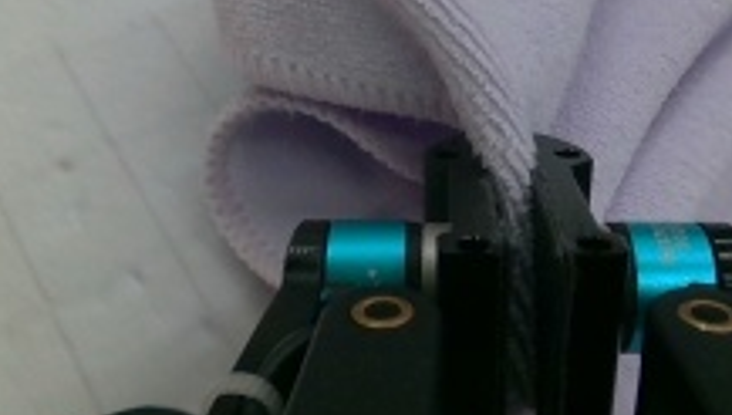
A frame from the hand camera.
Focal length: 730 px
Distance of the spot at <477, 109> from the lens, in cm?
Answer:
9.2 cm.
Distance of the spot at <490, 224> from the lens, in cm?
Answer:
8.2 cm.
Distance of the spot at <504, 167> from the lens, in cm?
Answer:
9.4 cm.
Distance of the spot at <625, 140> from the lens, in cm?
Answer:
12.8 cm.
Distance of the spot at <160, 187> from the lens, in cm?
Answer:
13.1 cm.
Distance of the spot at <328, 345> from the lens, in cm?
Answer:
6.8 cm.
